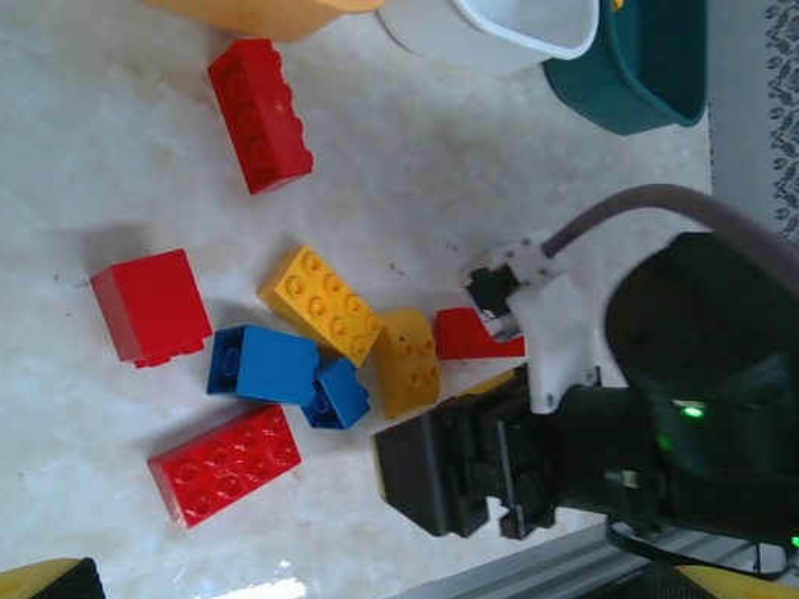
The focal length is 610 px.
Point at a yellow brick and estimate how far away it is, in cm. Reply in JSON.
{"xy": [304, 291], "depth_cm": 29.9}
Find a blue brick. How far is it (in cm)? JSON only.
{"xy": [259, 363], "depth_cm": 27.1}
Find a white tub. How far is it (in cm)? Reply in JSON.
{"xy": [496, 37], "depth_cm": 33.6}
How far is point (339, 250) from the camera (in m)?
0.341
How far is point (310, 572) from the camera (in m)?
0.321
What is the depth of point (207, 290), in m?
0.290
